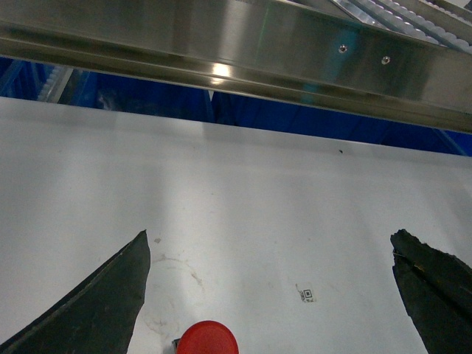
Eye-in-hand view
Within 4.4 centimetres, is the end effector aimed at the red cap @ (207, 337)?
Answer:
no
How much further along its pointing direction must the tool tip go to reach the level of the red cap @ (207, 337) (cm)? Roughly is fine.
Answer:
3
